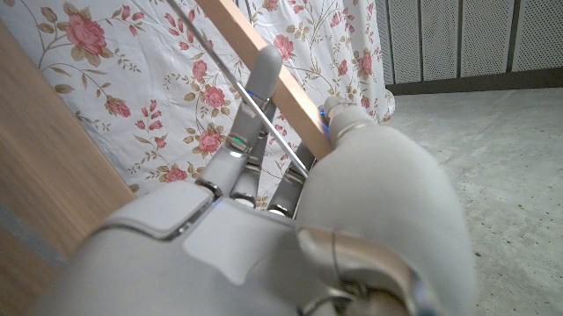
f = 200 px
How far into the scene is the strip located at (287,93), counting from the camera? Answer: Close to 11.8 cm.
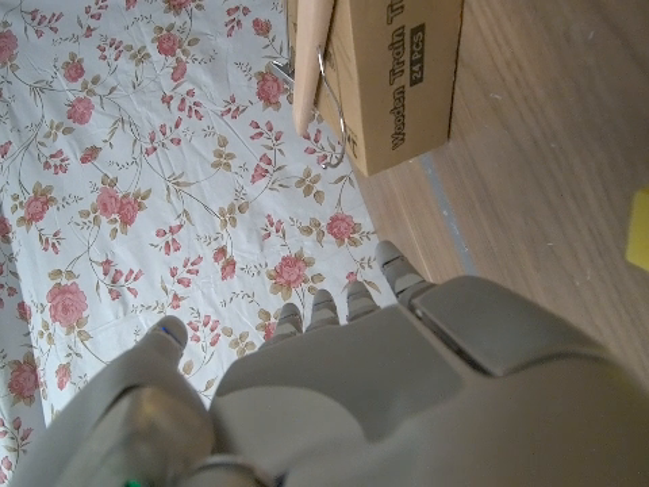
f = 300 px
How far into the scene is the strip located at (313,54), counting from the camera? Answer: Close to 22.6 cm.
